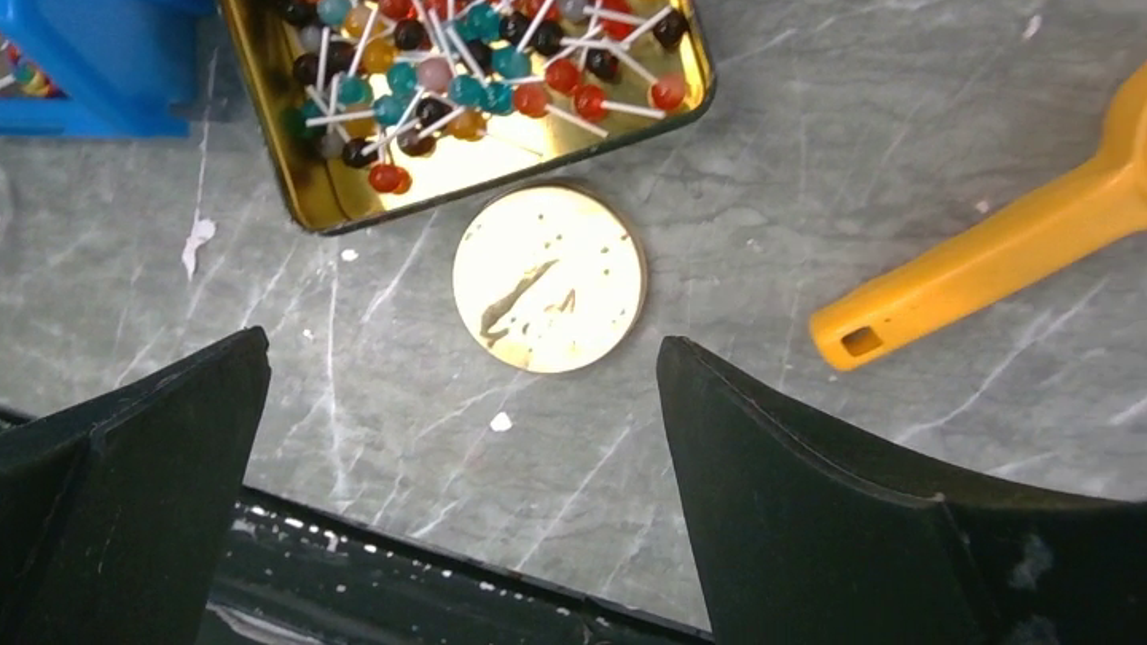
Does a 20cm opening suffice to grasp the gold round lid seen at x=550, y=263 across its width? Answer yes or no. yes
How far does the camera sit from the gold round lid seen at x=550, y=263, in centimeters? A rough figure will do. 30cm
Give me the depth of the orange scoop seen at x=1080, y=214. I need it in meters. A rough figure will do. 0.23m
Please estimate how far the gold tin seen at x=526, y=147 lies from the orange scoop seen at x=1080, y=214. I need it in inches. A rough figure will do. 8in
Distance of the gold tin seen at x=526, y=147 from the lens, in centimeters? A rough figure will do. 30cm
